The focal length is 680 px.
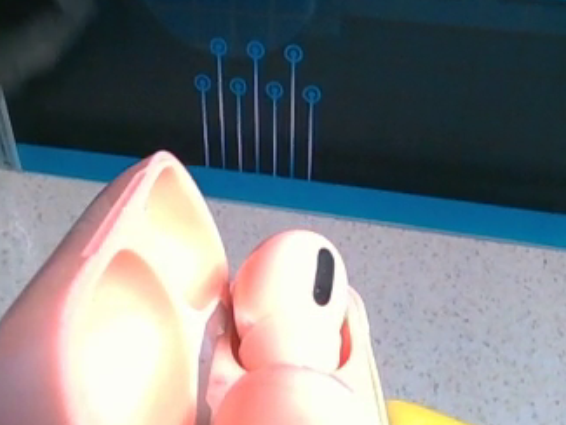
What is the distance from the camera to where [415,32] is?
586 mm

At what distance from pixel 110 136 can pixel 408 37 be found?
0.34 metres

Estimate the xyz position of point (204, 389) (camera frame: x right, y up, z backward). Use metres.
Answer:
(-0.008, -0.019, -0.073)

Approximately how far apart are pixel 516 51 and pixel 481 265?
18.5 cm

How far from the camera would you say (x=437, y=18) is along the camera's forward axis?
1.886ft

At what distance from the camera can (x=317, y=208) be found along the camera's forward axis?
0.67 meters

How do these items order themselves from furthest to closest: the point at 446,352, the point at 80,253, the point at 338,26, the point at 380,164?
the point at 380,164 > the point at 338,26 > the point at 446,352 > the point at 80,253

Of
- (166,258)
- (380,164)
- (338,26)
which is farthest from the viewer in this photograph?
(380,164)

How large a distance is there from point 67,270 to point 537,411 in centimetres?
45.4

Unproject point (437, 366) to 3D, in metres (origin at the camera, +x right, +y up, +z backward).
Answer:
(0.110, -0.109, -0.485)

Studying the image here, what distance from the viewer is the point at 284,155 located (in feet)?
2.26

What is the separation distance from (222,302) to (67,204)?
59.7cm

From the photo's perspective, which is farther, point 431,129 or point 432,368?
point 431,129

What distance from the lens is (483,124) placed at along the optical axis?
619mm

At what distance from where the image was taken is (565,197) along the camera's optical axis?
63.8 centimetres

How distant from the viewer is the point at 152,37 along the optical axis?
2.138ft

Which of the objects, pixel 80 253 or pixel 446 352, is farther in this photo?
pixel 446 352

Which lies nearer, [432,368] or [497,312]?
[432,368]

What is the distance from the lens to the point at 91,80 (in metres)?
0.70

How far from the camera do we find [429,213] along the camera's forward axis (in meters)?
0.66

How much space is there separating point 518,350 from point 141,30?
442 millimetres

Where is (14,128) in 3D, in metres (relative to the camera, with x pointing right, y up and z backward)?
(-0.302, 0.095, -0.758)

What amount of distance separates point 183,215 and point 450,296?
47.9 centimetres
